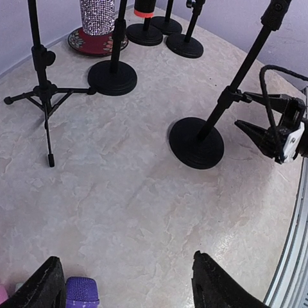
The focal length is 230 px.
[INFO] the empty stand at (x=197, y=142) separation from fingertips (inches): 14
